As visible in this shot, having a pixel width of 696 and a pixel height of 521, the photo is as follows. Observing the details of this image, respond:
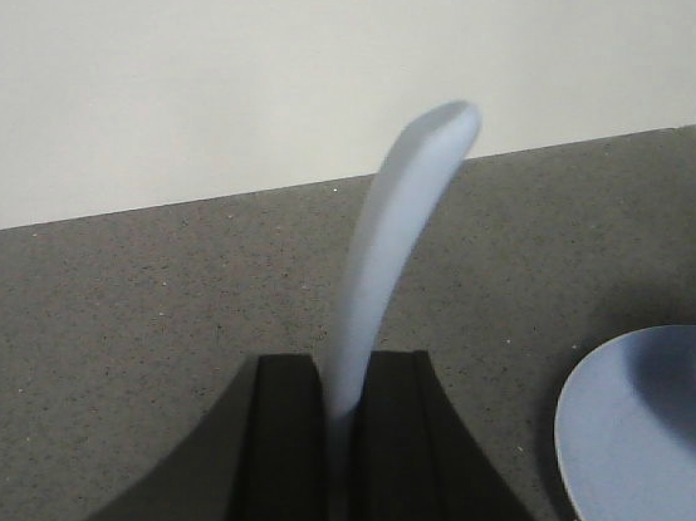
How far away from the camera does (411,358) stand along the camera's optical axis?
0.356 feet

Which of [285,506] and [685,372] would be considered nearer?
[285,506]

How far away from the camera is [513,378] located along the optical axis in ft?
1.449

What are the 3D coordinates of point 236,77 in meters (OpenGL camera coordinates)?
(-0.100, 0.165, -0.552)

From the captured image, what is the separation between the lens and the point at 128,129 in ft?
1.832

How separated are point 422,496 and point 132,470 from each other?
0.364 m

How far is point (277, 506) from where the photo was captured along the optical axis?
7.8cm

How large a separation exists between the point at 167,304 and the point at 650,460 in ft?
1.187

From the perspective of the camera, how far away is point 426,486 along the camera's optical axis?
8.1cm

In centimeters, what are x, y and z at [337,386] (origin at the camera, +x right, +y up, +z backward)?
(-0.2, -2.0, -9.8)

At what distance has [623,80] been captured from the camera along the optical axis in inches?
25.62

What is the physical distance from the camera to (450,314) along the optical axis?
0.492m

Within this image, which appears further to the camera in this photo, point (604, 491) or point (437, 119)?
point (604, 491)

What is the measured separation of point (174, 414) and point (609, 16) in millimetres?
533

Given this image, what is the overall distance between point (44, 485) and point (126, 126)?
309mm

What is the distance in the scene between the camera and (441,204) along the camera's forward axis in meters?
0.606

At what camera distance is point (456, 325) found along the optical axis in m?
0.483

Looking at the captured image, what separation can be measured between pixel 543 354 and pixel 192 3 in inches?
15.46

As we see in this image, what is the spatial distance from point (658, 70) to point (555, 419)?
0.450m

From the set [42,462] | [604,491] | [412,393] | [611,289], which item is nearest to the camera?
[412,393]

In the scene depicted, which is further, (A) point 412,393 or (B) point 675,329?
(B) point 675,329

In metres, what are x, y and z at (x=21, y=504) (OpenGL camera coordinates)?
(-0.199, -0.149, -0.383)

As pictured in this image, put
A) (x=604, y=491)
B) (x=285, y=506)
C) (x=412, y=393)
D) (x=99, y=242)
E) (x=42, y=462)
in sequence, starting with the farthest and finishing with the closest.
(x=99, y=242) > (x=42, y=462) > (x=604, y=491) > (x=412, y=393) > (x=285, y=506)
